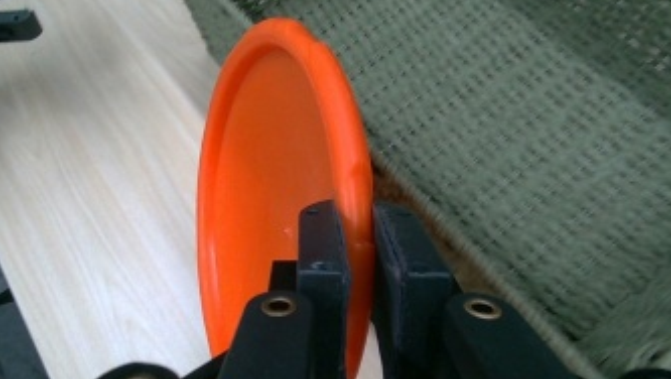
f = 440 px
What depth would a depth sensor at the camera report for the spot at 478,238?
12.4 in
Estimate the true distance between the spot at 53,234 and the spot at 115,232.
2.2 in
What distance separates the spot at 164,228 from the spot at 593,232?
12.5 in
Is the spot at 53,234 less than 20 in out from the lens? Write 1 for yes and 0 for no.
1
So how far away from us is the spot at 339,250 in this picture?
3.1 in
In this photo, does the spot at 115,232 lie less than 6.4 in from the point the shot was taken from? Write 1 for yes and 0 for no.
0
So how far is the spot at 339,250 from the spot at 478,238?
10.1 in
